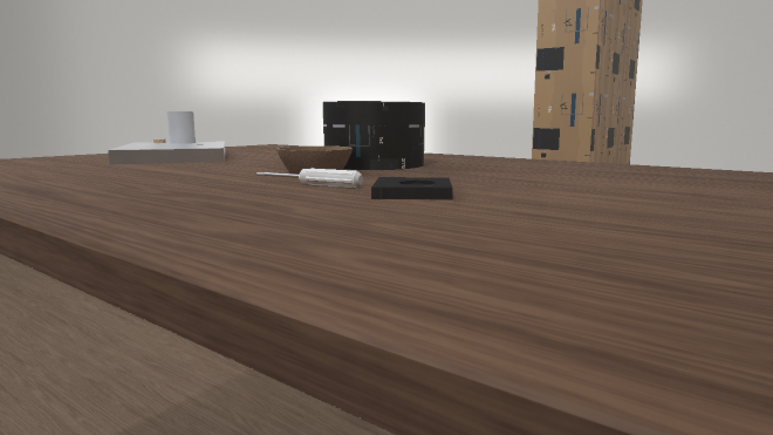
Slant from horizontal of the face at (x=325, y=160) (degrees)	65
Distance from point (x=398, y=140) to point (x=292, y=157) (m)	0.141
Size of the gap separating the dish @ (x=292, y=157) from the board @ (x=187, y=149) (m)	0.175
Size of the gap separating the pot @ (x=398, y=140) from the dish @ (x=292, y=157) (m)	0.015
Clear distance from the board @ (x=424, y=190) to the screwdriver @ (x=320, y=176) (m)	0.014
